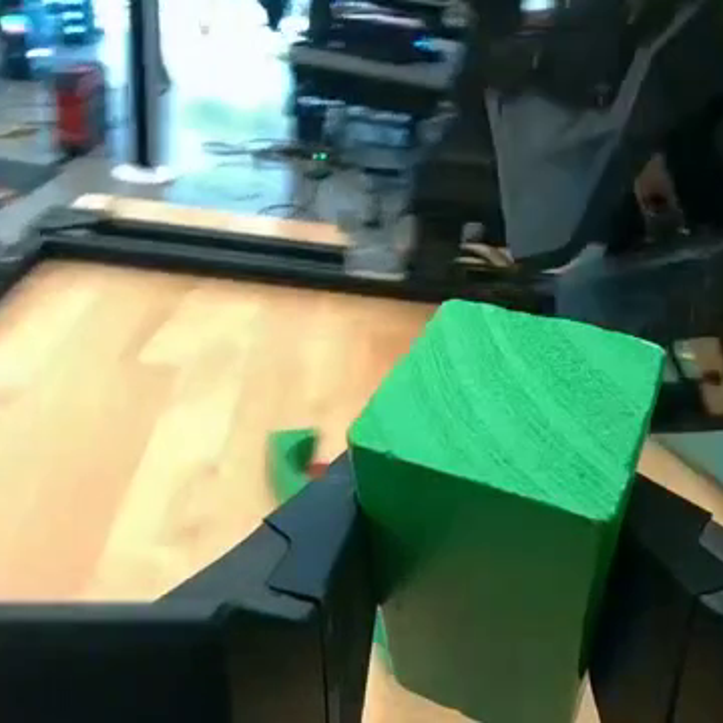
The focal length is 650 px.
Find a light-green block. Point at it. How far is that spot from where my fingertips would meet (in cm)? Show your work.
Where the fingertips would meet: pixel (459, 481), depth ~ 11.0 cm
Light-green block: pixel (499, 432), depth ~ 7.0 cm
Ahead = object depth - fingertip depth = 7.0 - 11.0 = -4.0 cm
Right of the fingertips ~ 0.1 cm
Down from the fingertips ~ -1.2 cm
Distance = sqrt(ahead**2 + right**2 + down**2) = sqrt((-4.0)**2 + 0.1**2 + (-1.2)**2) = 4.2 cm
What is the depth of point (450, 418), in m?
0.072
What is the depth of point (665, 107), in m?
0.144
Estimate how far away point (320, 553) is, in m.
0.069
